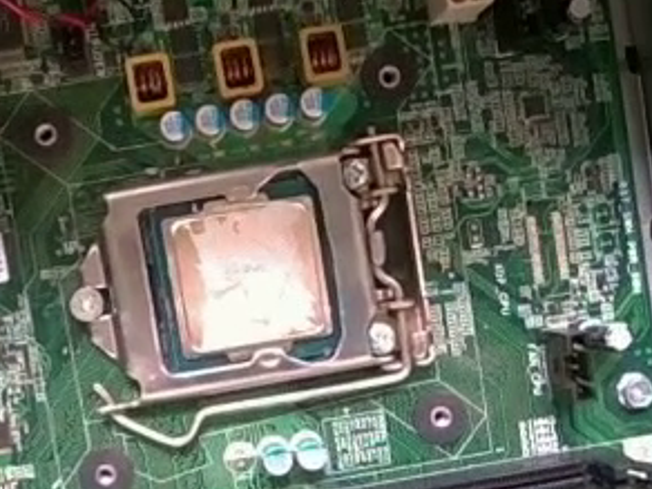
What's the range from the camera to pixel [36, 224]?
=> Roughly 18.5 centimetres
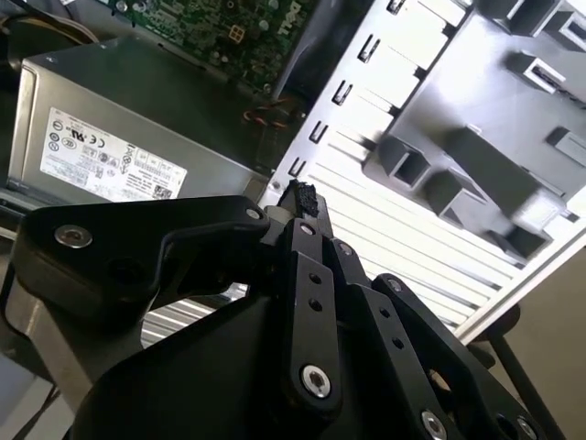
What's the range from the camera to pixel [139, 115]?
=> Roughly 19.6 centimetres
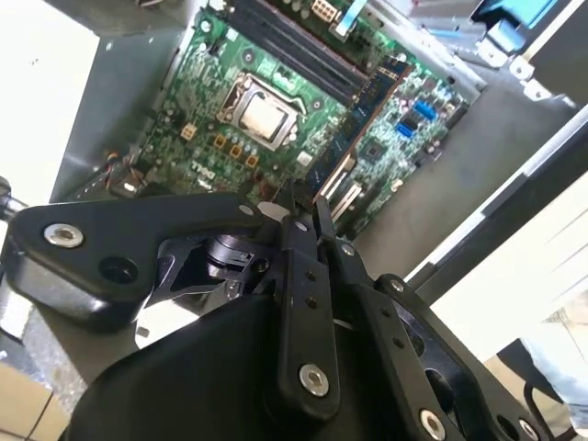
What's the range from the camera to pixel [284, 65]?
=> Roughly 32.8 centimetres
